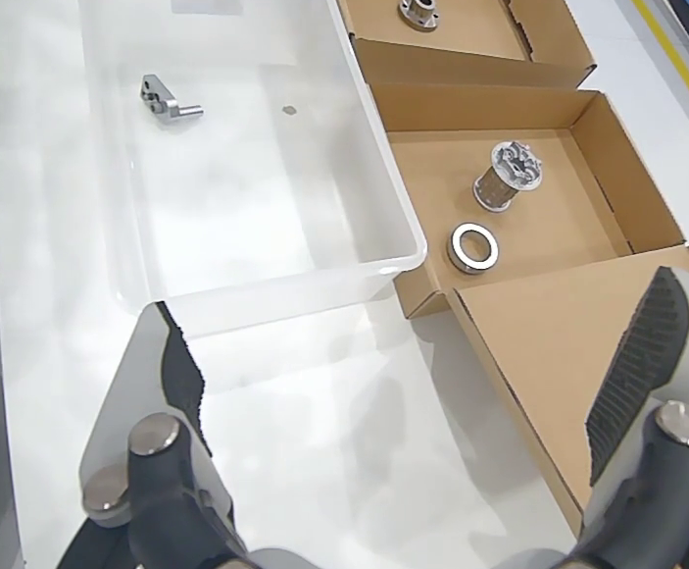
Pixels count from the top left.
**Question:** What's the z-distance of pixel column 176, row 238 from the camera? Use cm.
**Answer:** ~39.1 cm

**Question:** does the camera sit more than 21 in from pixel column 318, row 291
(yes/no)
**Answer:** no

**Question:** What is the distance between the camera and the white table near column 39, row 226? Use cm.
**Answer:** ~37.2 cm

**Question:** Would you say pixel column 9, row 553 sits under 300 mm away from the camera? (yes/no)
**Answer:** no

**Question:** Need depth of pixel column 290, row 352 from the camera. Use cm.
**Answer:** ~37.6 cm

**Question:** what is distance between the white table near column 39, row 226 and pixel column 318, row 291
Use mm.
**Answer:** ~206 mm

